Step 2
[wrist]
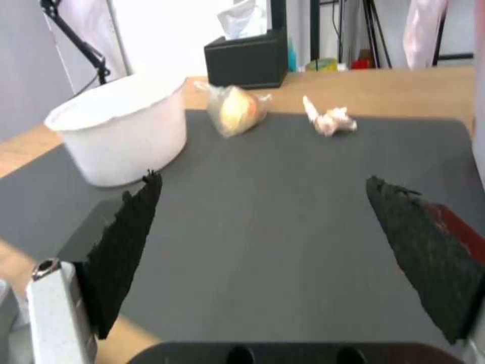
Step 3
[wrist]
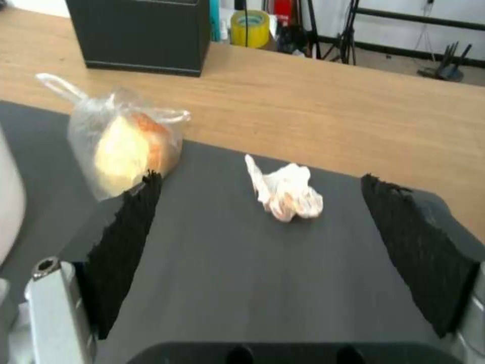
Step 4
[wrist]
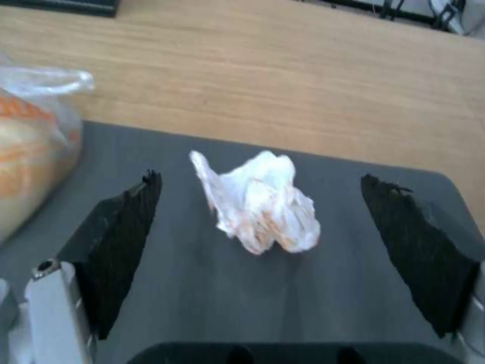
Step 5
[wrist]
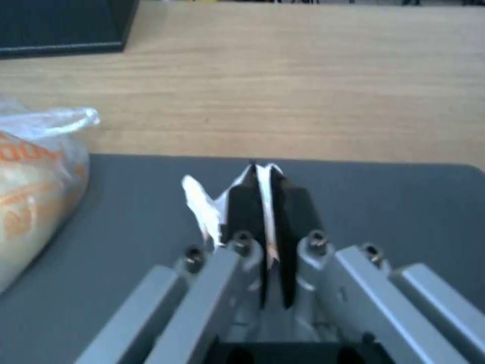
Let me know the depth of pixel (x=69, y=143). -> Estimated at 0.184 meters.
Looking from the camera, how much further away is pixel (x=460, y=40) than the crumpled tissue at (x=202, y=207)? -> Approximately 0.202 meters.
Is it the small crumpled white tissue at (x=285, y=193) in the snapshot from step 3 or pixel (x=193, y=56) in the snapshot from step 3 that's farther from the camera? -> The farther one is pixel (x=193, y=56) in the snapshot from step 3.
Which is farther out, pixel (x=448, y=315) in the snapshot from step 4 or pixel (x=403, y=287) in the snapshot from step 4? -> I'd go with pixel (x=403, y=287) in the snapshot from step 4.
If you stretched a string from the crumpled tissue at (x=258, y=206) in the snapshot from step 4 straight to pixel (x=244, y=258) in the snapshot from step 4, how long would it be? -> 0.029 meters or so.
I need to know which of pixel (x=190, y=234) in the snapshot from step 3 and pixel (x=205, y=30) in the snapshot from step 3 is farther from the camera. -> Pixel (x=205, y=30) in the snapshot from step 3 is the farther one.
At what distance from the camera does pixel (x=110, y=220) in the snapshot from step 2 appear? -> Somewhere near 0.086 meters.
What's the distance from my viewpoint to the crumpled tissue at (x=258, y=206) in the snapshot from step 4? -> It's roughly 0.160 meters from the lens.
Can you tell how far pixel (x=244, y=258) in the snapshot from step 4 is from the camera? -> About 0.165 meters from the camera.
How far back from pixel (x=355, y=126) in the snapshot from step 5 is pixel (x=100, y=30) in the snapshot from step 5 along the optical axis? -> The gap is 0.046 meters.
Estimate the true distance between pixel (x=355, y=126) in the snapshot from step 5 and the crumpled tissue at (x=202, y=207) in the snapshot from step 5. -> About 0.174 meters apart.
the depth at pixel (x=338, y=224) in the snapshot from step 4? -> Somewhere near 0.195 meters.
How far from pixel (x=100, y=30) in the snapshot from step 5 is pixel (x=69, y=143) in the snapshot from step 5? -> Estimated: 0.158 meters.
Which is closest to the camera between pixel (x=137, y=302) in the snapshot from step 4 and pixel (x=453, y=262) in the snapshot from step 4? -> Going with pixel (x=453, y=262) in the snapshot from step 4.
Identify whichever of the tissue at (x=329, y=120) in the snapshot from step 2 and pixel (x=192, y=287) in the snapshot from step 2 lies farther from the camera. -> The tissue at (x=329, y=120) in the snapshot from step 2.
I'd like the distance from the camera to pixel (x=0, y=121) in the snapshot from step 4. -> Looks like 0.133 meters.
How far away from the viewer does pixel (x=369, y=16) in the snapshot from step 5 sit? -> 0.374 meters.
